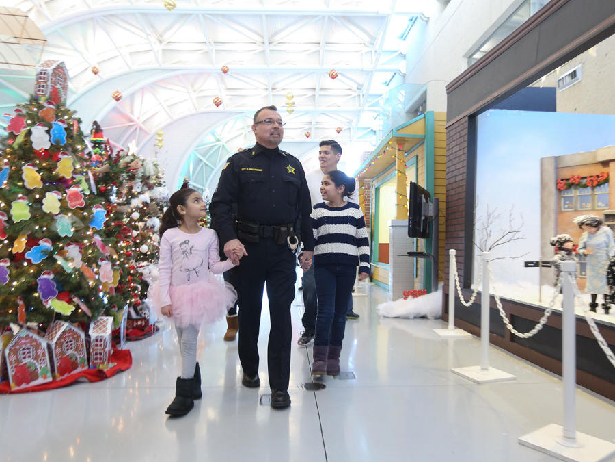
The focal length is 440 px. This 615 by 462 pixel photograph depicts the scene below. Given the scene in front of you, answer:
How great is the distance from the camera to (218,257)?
2.88 m

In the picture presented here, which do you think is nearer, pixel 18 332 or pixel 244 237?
pixel 244 237

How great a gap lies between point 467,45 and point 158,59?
12282 millimetres

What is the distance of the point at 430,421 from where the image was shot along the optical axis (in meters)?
2.61

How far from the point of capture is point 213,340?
4882 millimetres

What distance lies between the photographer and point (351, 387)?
10.7ft

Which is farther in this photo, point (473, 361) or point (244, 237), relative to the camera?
point (473, 361)

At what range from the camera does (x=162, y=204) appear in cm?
701

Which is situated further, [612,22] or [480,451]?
[612,22]

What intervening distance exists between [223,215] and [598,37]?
10.2ft

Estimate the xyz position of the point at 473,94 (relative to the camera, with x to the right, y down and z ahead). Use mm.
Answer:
(2076, -1709, 5366)

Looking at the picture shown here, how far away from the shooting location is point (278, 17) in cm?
1549

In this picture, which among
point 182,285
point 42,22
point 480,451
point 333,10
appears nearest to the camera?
point 480,451

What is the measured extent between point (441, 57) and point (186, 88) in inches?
525

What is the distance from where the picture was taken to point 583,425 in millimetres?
2522

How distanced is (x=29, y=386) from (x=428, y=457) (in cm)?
287

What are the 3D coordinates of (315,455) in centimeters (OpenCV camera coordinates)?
(4, 112, 218)

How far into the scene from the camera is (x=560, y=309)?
11.8 feet

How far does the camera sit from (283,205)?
2852 millimetres

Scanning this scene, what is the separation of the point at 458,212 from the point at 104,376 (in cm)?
451

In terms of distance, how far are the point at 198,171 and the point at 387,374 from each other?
2821cm

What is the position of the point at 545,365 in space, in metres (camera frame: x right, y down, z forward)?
(2.05, 1.15, 3.67)

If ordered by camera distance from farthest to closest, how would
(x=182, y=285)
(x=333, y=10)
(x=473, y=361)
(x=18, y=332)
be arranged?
1. (x=333, y=10)
2. (x=473, y=361)
3. (x=18, y=332)
4. (x=182, y=285)
